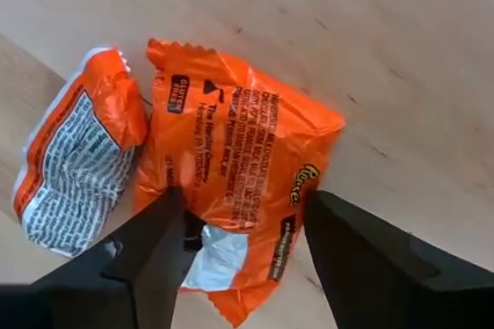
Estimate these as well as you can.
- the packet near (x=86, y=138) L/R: Left
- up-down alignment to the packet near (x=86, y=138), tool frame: Up: 2.2 cm
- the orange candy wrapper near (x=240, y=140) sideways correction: Left: 0.5 cm
